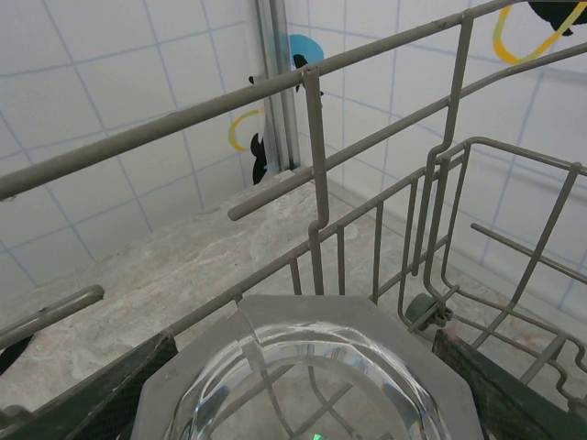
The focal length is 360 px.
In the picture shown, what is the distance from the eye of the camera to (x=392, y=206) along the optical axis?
46.2cm

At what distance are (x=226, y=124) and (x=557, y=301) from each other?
0.449 m

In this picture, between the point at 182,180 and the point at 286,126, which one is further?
the point at 286,126

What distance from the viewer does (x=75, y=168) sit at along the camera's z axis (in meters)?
0.083

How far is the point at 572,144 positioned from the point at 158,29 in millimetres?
430

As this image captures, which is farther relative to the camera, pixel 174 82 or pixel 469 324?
pixel 174 82

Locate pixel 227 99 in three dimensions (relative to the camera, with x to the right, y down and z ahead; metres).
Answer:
(-0.020, -0.034, 0.100)

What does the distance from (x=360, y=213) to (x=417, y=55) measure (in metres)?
0.238

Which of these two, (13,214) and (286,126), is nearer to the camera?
(13,214)

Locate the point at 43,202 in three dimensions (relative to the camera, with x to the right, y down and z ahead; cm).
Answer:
(-29.9, -2.2, 41.9)

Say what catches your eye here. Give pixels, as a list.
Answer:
- clear tumbler [303, 399]

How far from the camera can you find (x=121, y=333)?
1.109ft

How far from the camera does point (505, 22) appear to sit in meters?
0.271

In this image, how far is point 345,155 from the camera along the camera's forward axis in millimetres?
143

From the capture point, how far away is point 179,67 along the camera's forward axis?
17.54 inches

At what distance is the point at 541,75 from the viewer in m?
0.268

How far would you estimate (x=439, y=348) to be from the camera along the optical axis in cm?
8.6

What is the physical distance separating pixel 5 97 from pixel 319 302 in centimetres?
42.6
